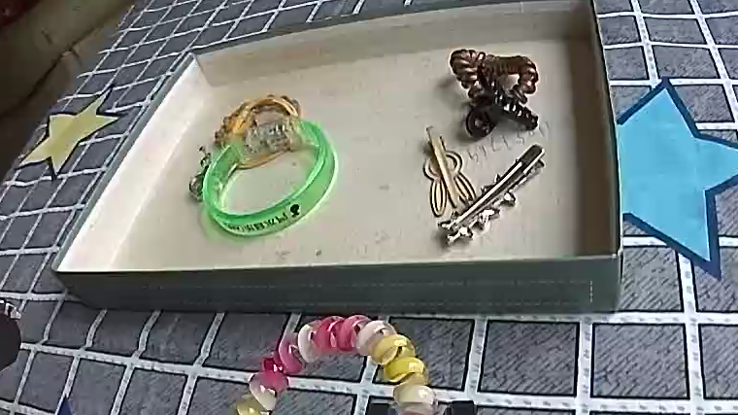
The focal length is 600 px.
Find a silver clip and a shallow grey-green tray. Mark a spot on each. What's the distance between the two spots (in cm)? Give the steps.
Silver clip: pixel (470, 220), depth ~ 26.8 cm
Shallow grey-green tray: pixel (373, 80), depth ~ 37.0 cm
Gap in the image plane ~ 11.2 cm
Depth gap = 37.0 - 26.8 = 10.2 cm
Straight-line distance = sqrt(gap in the image plane**2 + depth gap**2) = sqrt(11.2**2 + 10.2**2) = 15.1 cm
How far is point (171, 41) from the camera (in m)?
0.52
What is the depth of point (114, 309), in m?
0.31
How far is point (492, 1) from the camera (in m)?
0.34
